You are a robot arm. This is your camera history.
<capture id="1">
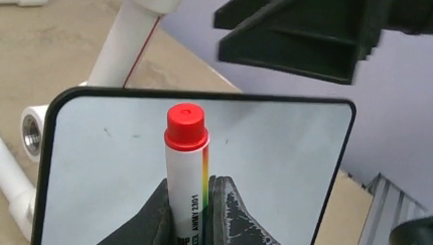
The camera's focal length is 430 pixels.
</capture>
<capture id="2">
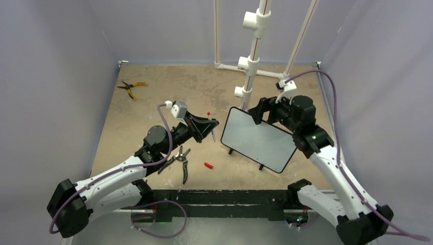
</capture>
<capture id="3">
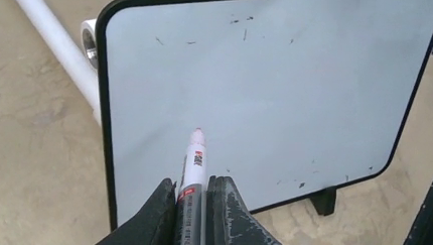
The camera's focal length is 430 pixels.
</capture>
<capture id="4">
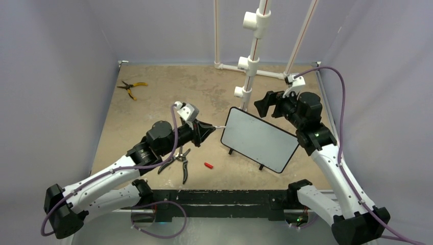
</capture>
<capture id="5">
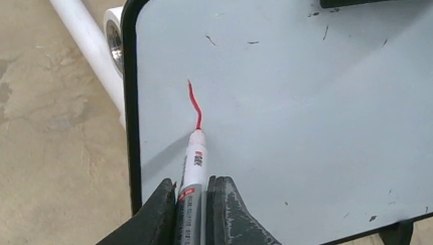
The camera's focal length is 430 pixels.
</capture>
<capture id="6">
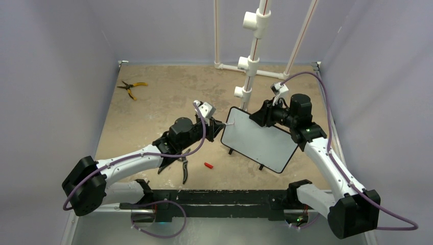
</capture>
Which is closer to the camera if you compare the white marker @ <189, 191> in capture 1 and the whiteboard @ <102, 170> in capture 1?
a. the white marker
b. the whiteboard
a. the white marker
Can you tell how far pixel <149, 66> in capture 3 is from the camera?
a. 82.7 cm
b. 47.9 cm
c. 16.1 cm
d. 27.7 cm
d. 27.7 cm
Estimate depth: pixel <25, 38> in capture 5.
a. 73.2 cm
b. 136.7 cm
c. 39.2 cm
c. 39.2 cm
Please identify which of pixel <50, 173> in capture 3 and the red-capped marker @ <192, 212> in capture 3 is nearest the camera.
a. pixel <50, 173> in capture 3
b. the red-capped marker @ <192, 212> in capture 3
b. the red-capped marker @ <192, 212> in capture 3
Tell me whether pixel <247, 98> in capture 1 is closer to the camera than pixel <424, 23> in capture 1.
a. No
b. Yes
a. No
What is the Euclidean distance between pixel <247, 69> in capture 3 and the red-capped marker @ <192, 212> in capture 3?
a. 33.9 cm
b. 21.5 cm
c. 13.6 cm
b. 21.5 cm
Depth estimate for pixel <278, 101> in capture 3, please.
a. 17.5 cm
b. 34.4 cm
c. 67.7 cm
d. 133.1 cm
b. 34.4 cm
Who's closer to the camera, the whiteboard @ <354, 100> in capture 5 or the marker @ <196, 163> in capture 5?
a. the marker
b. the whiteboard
a. the marker
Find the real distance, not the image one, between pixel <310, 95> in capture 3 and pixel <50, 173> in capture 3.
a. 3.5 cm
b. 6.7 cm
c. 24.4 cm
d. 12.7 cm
c. 24.4 cm
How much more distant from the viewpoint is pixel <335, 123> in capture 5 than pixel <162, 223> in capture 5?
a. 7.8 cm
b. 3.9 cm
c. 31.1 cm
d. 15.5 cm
d. 15.5 cm
